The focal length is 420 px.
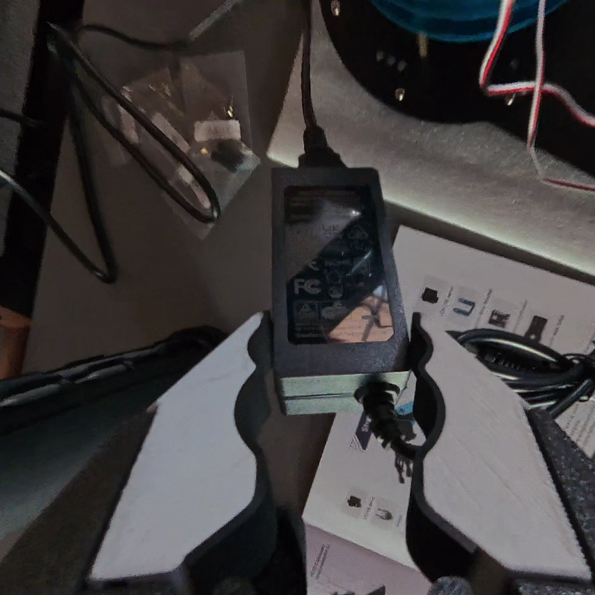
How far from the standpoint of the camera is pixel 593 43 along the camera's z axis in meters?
0.21

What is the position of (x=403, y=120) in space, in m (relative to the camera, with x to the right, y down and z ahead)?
(0.062, -0.095, 0.245)

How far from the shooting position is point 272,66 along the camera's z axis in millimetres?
272

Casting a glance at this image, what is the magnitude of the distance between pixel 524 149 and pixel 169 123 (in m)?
0.21

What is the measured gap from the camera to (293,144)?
0.871 ft

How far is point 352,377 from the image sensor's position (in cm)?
13.1

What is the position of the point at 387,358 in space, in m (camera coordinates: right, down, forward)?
(0.030, 0.020, 0.129)

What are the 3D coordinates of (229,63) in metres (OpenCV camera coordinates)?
(-0.036, -0.135, 0.281)

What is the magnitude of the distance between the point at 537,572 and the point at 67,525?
73mm

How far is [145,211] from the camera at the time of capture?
0.31m

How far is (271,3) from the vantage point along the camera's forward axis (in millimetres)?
271

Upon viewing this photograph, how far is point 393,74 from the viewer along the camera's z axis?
238 mm

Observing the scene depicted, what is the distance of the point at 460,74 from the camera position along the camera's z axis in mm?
227

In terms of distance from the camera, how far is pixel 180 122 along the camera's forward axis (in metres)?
0.29
